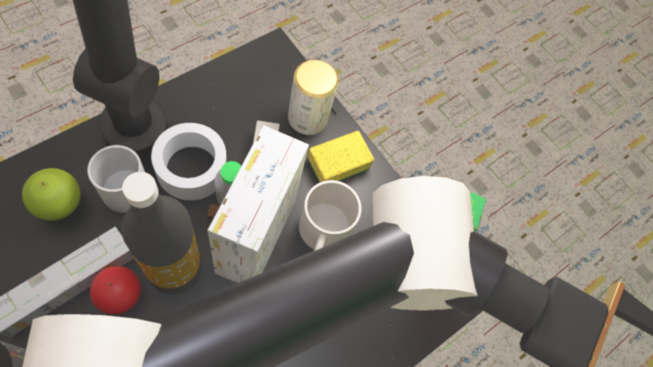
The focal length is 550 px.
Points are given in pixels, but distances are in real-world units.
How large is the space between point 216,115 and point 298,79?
0.17 metres

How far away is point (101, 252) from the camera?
750 millimetres

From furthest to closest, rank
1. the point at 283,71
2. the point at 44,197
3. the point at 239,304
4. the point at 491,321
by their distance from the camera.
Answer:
the point at 491,321
the point at 283,71
the point at 44,197
the point at 239,304

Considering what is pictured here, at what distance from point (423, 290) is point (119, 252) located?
0.45m

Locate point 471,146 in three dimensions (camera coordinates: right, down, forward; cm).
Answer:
(51.9, -13.1, 197.7)

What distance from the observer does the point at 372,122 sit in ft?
6.43

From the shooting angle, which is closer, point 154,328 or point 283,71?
point 154,328

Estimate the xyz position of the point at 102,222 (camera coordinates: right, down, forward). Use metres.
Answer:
(-0.326, 0.057, 0.806)

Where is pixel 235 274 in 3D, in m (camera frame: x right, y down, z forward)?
(-0.124, 0.125, 0.757)

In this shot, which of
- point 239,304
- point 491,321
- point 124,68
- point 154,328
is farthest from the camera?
point 491,321

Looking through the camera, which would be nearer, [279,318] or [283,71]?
[279,318]

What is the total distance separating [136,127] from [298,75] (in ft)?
0.81

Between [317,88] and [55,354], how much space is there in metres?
0.53

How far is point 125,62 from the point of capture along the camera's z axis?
68.2cm

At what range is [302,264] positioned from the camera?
47.1 centimetres

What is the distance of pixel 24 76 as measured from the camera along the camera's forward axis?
1843 mm

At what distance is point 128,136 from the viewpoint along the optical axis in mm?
826

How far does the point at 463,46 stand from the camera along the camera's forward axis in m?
2.15

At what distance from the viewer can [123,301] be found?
720mm

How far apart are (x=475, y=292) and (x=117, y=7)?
0.48 metres

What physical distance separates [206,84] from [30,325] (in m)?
0.44

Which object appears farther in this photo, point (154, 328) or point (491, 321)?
point (491, 321)

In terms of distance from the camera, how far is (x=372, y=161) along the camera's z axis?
867 millimetres
